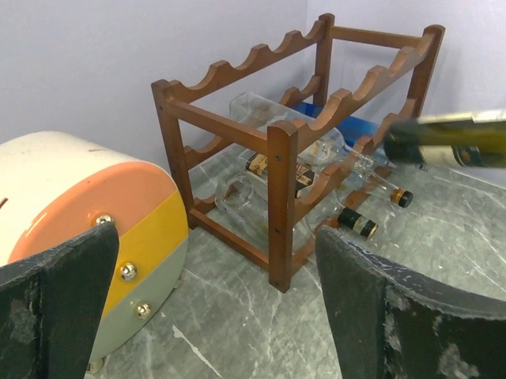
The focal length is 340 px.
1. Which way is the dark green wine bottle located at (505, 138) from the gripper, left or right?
right
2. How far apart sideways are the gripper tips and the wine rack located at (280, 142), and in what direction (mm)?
right: 56 mm
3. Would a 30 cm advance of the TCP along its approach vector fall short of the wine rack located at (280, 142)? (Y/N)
N
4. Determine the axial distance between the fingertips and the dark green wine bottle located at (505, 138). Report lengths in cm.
21.4 cm
